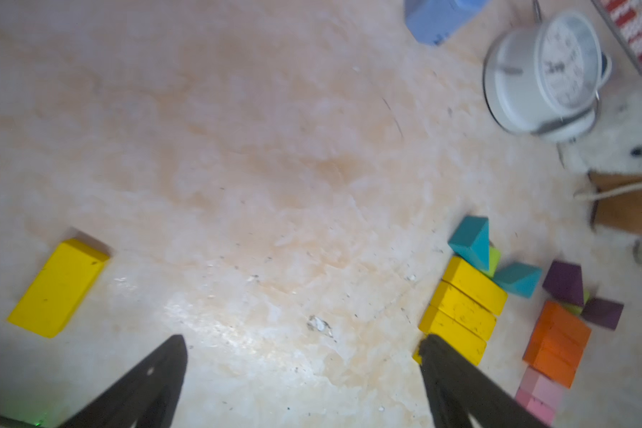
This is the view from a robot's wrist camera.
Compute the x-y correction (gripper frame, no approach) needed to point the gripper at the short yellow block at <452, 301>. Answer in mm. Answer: right by 172 / down by 122
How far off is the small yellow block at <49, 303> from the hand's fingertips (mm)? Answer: 197
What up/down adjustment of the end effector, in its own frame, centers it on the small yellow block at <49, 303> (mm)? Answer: down by 44
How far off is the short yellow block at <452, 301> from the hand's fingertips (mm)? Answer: 254
